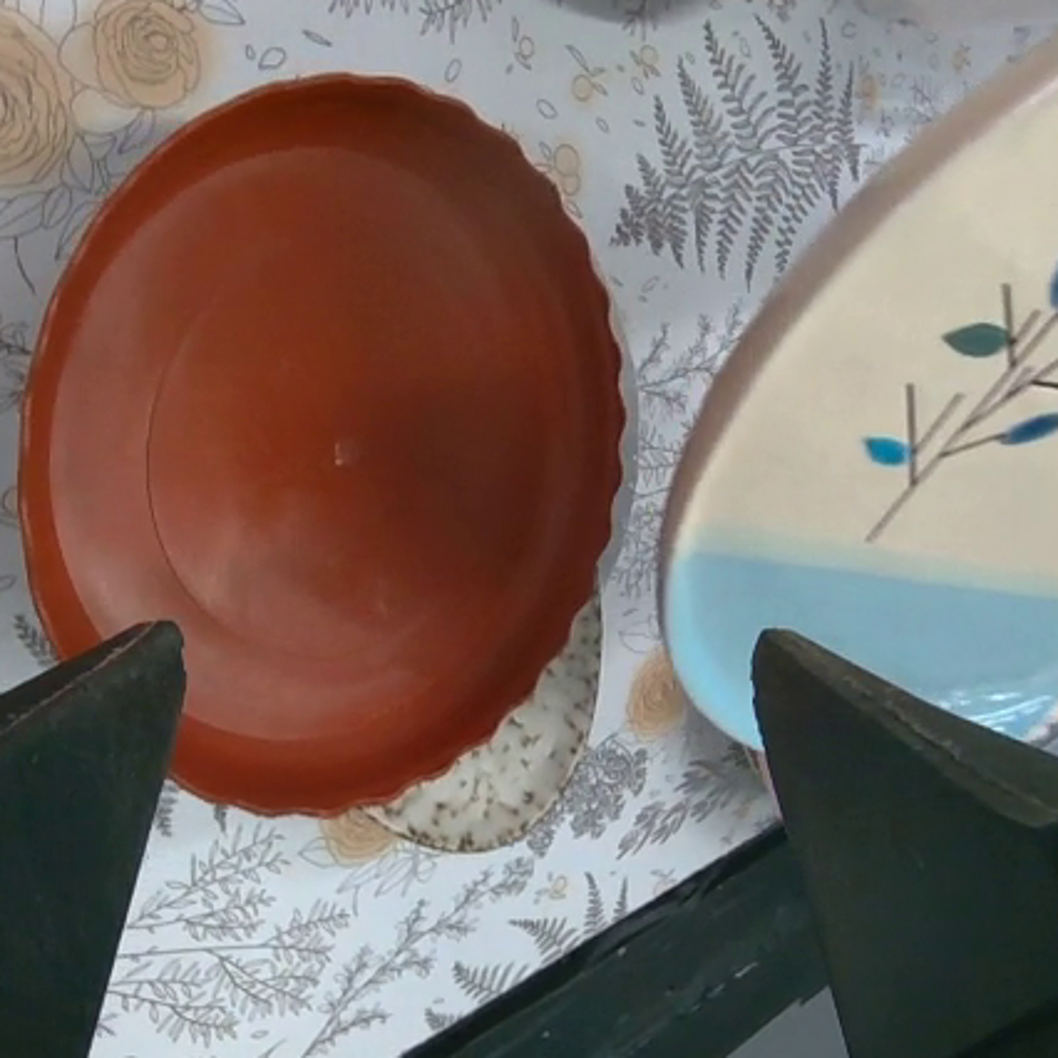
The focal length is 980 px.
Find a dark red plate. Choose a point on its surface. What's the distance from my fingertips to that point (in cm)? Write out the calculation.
Where the fingertips would meet: pixel (465, 648), depth ≈ 14.9 cm
Dark red plate: pixel (321, 440), depth ≈ 24.8 cm
Forward = object depth - fingertip depth = 24.8 - 14.9 = 9.9 cm
Right of the fingertips ≈ -3.8 cm
Down from the fingertips ≈ -4.1 cm
Straight-line distance = √(forward² + right² + down²) = √(9.9² + (-3.8)² + (-4.1)²) = 11.4 cm
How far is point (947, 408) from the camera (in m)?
0.178
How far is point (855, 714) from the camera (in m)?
0.109
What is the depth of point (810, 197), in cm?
40.9
